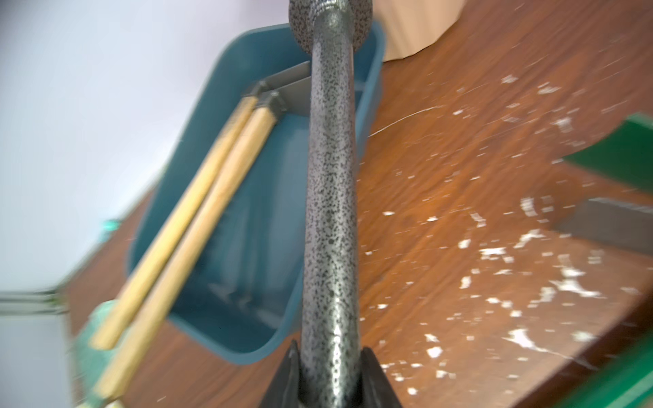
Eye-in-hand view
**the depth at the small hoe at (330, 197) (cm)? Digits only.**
9.3

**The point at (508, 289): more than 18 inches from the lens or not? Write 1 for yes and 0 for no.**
0

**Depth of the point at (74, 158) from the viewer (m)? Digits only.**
0.368

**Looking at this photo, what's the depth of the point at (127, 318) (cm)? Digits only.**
23.7

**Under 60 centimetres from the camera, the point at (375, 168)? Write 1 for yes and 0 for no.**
1

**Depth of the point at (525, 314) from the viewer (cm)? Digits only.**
18.9

